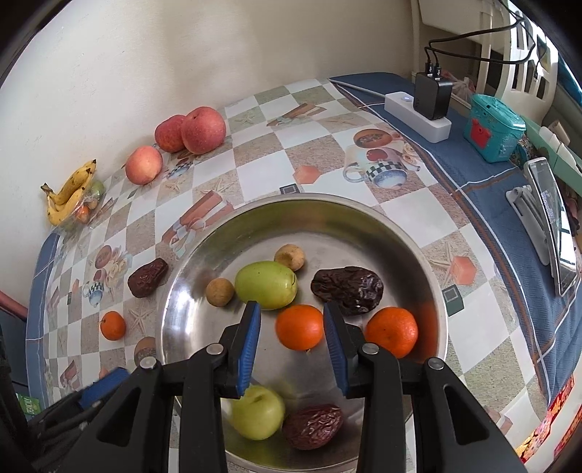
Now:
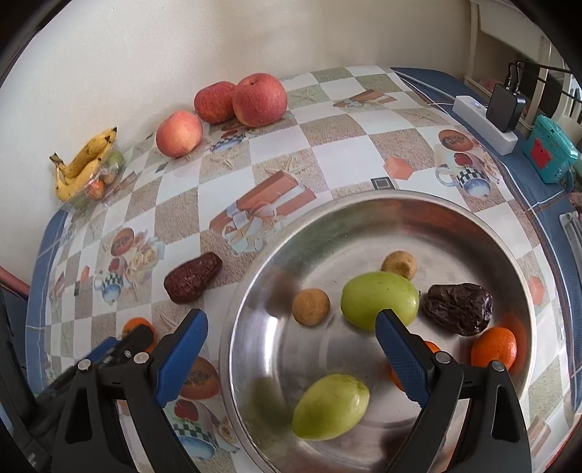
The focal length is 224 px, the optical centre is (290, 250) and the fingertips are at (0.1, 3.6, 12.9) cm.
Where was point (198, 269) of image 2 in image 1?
[149, 271]
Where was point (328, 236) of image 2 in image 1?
[234, 238]
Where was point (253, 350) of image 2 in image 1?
[180, 326]
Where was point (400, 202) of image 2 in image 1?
[291, 204]
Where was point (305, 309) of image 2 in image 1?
[210, 293]
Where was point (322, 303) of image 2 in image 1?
[223, 288]
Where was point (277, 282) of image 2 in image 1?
[196, 277]
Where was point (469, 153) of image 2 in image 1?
[385, 148]
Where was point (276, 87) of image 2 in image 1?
[213, 118]
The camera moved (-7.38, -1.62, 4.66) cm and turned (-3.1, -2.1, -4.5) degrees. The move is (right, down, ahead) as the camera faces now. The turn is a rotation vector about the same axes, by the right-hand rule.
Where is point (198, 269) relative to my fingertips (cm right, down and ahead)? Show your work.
Match in image 1: (149, 271)
Lens distortion: too large to triangulate
Estimated depth ≈ 17.2 cm
Right of the camera ≈ -7.5 cm
Down from the camera ≈ 1.6 cm
From the fingertips = (right, down, depth) - fingertips = (-7.5, 1.6, 17.2) - (0.1, 3.6, 12.9) = (-7.6, -2.0, 4.3) cm
Would closing now pinch that exact spot? no
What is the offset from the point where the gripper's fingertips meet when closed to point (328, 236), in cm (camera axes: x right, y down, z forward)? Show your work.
Match in image 1: (234, 238)
Lens distortion: small
With the camera's turn undone = (234, 238) rotated by (3.1, 2.1, 4.5) degrees = (244, 222)
Disparity in x = 244 - 328 = -84 px
Pixels from centre = 244 - 290 = -46 px
Depth = (focal length × move right - pixels from centre × move ahead) / disparity = (224 × (-7.38) - (-46) × 4.66) / (-84) = (-1653.12 - (-214.36)) / (-84) = -1438.76 / (-84) = 17.1 cm
Right of the camera = (x - centre x) × depth / focal length = (328 - 290) × 17.1 / 224 = 2.9 cm
Down from the camera = (y - centre y) × depth / focal length = (236 - 250) × 17.1 / 224 = -1.1 cm
From the fingertips = (right, down, depth) - fingertips = (2.9, -1.1, 17.1) - (0.1, 3.6, 12.9) = (2.8, -4.7, 4.2) cm
Would closing now pinch that exact spot? no
